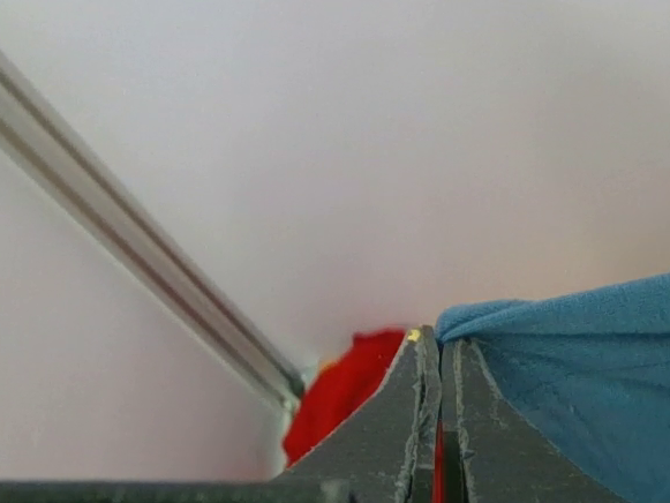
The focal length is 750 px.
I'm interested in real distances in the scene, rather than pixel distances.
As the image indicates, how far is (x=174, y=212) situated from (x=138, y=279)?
63 mm

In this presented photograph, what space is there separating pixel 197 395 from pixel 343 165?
0.819ft

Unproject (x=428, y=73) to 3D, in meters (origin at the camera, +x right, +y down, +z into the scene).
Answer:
(0.061, -0.114, 0.477)

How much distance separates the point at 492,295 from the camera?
66.6 centimetres

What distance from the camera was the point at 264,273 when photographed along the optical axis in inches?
25.71

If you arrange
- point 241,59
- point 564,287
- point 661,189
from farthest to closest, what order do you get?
1. point 564,287
2. point 661,189
3. point 241,59

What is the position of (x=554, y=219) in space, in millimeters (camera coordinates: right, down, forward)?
(176, -25, 580)

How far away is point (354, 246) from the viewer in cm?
61.9

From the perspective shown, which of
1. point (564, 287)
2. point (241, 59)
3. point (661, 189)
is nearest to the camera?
point (241, 59)

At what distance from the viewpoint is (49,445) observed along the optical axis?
0.50m

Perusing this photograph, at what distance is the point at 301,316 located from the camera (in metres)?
0.70

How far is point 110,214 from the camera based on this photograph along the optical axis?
567mm

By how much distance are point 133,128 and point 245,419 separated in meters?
0.31

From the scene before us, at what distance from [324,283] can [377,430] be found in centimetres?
57.0

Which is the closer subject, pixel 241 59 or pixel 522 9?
pixel 522 9

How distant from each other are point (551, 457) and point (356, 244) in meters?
0.53

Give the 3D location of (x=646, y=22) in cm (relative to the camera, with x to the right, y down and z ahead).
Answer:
(19.0, -14.0, 43.6)

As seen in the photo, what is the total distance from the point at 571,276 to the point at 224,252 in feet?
0.97

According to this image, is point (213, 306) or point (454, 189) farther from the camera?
point (213, 306)

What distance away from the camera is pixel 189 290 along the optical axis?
25.45 inches

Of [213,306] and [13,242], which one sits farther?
[213,306]

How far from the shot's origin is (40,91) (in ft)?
1.66

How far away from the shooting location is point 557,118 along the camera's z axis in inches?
19.59
